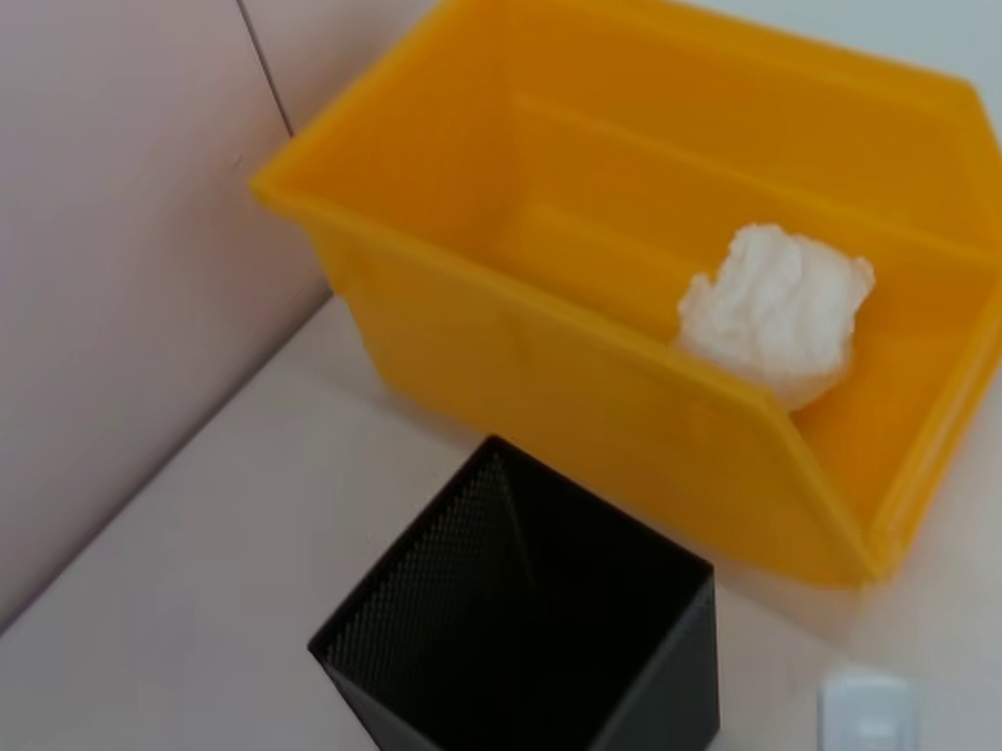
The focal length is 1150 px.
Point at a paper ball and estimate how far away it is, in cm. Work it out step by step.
Pixel: (776, 316)
Endpoints: (716, 273), (850, 347)
Span in the image = √((850 - 716)² + (347 - 273)²) = 153 px
Real span ≈ 5.2 cm
Distance from the camera = focal length · real span / span in the image = 1150 · 5.2 / 153 = 39.1 cm
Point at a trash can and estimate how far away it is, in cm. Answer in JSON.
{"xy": [570, 186], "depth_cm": 47.4}
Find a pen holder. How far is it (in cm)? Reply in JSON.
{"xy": [539, 640], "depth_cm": 36.2}
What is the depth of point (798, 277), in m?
0.386
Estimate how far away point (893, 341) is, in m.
0.427
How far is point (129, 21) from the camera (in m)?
0.356
